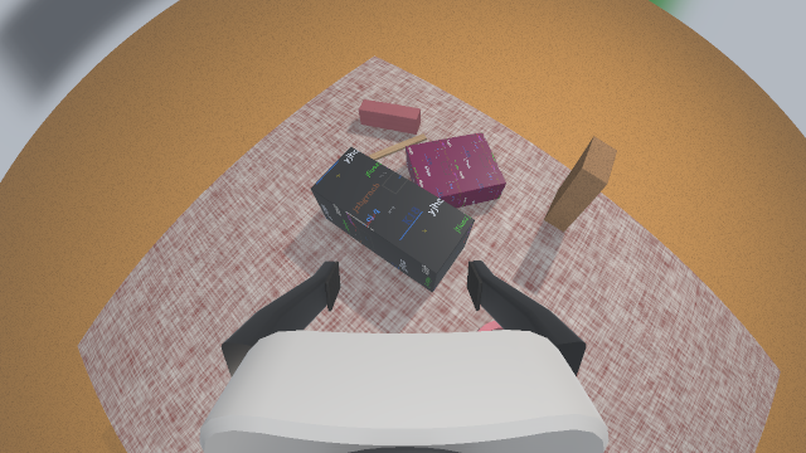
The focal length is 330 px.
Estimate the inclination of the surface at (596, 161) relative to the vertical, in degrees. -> 90 deg
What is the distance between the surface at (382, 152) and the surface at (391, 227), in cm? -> 24.2 cm
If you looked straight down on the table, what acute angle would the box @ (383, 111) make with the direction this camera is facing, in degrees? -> 70 deg
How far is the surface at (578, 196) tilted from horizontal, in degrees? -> 90 deg
